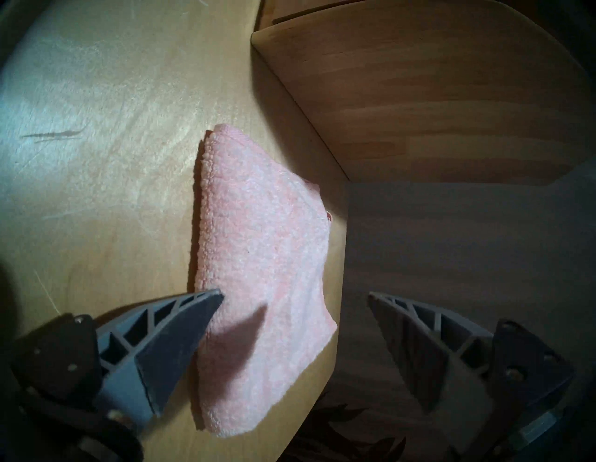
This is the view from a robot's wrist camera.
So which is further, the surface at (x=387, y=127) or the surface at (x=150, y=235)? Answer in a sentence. Comparing the surface at (x=387, y=127) with the surface at (x=150, y=235), the object at greater depth is the surface at (x=387, y=127).
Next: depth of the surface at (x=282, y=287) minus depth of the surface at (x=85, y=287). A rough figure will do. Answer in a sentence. The additional distance from the camera to the surface at (x=282, y=287), beyond the surface at (x=85, y=287), is 12cm.
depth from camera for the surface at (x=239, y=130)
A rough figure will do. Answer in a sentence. The camera sees the surface at (x=239, y=130) at a depth of 14cm.
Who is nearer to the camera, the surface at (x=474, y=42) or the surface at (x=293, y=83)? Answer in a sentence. In the depth comparison of the surface at (x=474, y=42) and the surface at (x=293, y=83), the closer one is the surface at (x=474, y=42).
